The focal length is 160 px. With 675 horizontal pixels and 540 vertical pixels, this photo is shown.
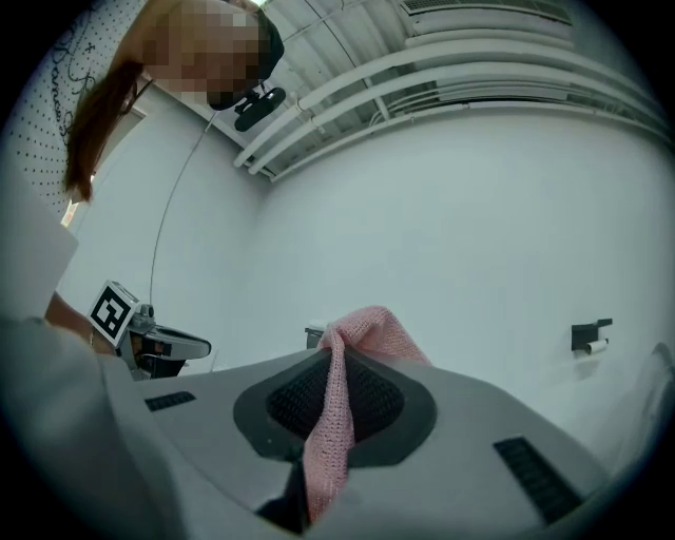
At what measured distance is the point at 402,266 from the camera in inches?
26.66

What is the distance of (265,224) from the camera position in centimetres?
145.5

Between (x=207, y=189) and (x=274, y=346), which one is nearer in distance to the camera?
(x=274, y=346)

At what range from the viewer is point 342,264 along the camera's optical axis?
0.846 metres

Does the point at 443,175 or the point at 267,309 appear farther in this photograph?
the point at 267,309

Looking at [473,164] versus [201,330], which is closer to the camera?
[473,164]

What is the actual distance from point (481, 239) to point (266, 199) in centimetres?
192.9

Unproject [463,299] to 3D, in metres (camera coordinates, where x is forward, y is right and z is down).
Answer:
(0.508, 0.468, 0.112)

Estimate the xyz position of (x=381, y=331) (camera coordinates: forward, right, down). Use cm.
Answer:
(11.8, 3.3, 4.9)

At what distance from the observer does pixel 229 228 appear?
1.341m

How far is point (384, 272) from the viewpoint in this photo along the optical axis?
0.713 m

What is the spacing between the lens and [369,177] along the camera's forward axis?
949 millimetres

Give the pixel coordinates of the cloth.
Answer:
(341, 406)

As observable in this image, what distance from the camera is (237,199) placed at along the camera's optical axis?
142.4 centimetres

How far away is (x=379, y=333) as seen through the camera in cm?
11.7

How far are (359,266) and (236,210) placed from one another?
1.431 m

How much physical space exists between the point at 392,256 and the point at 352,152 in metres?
1.005

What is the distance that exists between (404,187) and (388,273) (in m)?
0.504
